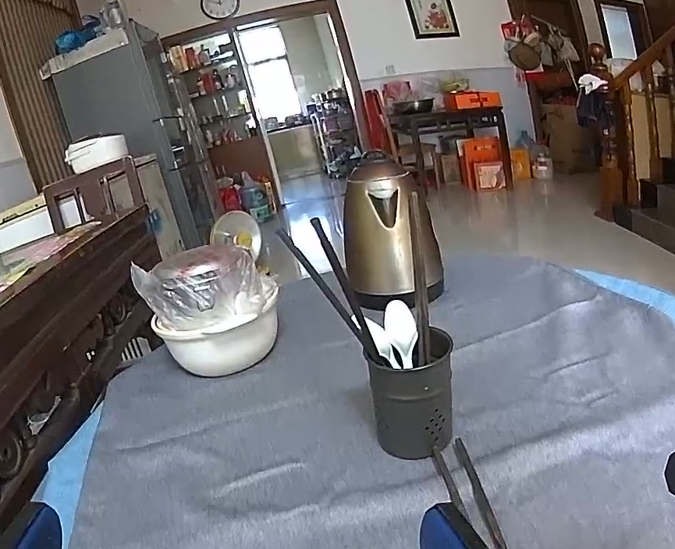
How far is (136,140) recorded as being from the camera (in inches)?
109.59

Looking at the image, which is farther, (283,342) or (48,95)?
(48,95)

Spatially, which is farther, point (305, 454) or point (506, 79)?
point (506, 79)

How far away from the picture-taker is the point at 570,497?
34.3 cm

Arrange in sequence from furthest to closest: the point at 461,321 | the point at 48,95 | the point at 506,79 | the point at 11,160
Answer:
1. the point at 506,79
2. the point at 48,95
3. the point at 11,160
4. the point at 461,321

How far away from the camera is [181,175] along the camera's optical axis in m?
2.977

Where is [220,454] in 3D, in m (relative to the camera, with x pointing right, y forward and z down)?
(-0.120, 0.465, 0.187)

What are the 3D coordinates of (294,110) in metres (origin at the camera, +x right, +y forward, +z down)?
(-0.377, 4.806, -1.720)

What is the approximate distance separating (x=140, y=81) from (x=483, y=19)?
139.26 inches

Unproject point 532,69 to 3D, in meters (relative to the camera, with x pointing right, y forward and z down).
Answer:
(2.137, 4.502, -2.232)

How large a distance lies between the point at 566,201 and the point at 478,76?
5.694ft

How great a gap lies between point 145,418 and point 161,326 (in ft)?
0.432

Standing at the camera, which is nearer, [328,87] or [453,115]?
[453,115]

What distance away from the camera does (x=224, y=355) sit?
60.2cm

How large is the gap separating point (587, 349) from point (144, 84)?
290.4 cm

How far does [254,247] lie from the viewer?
9.127 feet

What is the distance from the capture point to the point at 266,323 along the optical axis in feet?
2.071

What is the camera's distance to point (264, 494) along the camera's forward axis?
400mm

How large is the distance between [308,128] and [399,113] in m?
1.075

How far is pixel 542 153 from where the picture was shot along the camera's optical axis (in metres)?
4.375

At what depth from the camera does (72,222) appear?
159.1cm

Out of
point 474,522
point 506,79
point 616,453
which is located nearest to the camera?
point 474,522

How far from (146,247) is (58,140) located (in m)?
2.170
